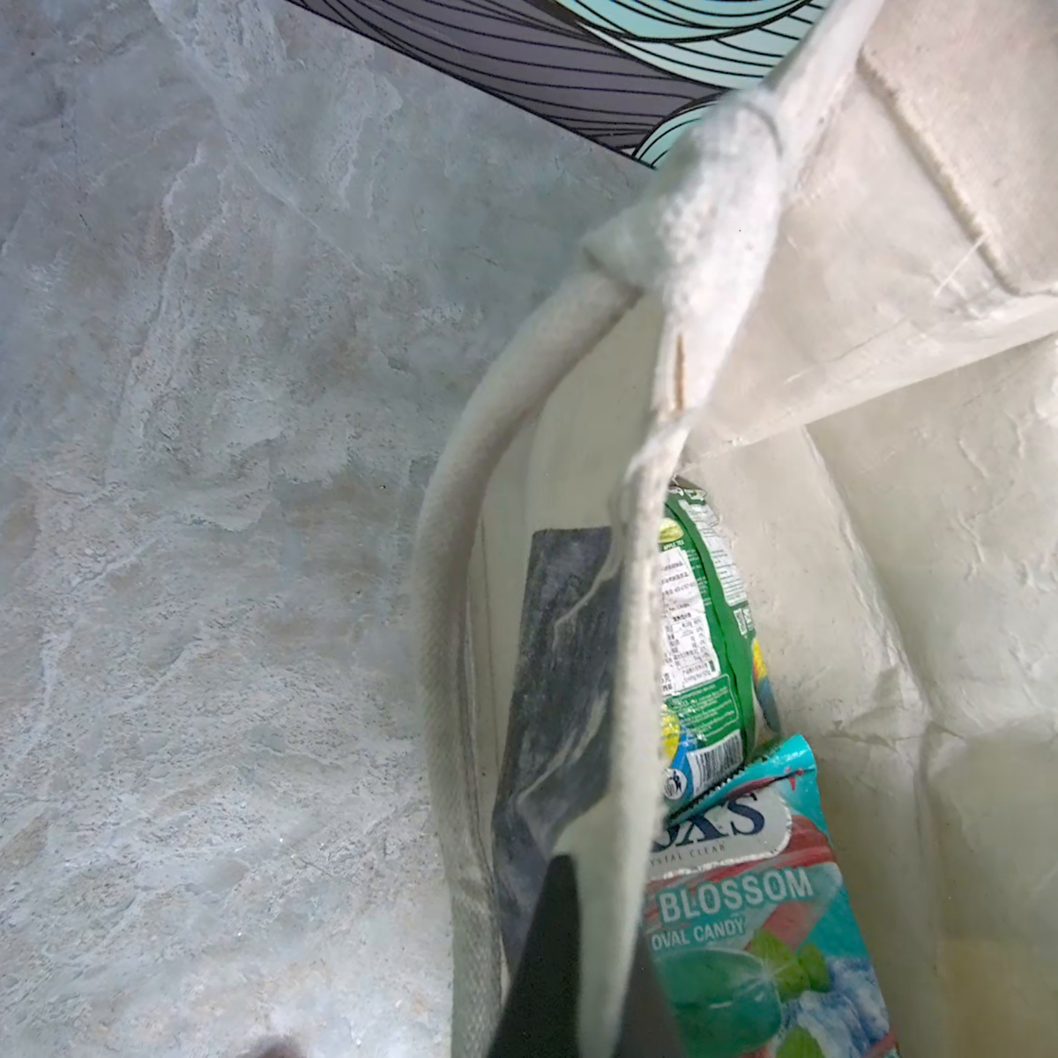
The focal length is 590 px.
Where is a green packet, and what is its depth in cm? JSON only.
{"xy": [720, 707], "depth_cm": 27.7}
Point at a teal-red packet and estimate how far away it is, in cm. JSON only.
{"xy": [756, 942], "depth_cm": 23.0}
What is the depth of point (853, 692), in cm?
28.9
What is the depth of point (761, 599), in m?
0.314
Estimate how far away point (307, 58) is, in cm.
39.3
